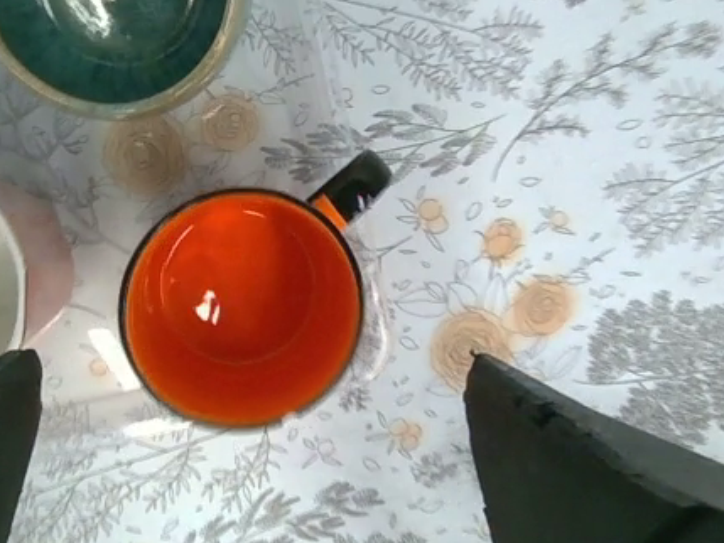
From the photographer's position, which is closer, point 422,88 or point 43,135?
point 43,135

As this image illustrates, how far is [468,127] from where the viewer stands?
356 mm

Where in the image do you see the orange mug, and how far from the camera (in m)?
[243,304], 0.335 m

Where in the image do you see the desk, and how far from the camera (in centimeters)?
(721, 166), 38.3 centimeters

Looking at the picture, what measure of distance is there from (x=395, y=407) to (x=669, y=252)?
0.156 metres

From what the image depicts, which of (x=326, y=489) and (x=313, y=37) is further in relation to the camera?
(x=326, y=489)

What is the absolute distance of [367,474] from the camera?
0.363m

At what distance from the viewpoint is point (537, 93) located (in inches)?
14.22

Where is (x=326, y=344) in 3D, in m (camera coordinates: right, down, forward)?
(-0.015, 0.029, 0.288)

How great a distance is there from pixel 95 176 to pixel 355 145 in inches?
4.82

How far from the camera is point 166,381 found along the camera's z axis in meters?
0.264

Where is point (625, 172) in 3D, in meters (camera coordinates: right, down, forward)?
(0.126, -0.048, 0.374)

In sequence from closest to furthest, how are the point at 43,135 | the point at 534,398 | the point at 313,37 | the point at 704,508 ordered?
the point at 704,508, the point at 534,398, the point at 43,135, the point at 313,37

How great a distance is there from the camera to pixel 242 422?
25.7 cm

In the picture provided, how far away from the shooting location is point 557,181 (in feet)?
1.205

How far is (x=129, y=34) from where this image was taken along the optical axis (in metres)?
0.308

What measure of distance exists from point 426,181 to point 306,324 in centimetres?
9.0

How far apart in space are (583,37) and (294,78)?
0.458ft

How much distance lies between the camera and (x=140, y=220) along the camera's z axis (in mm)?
329
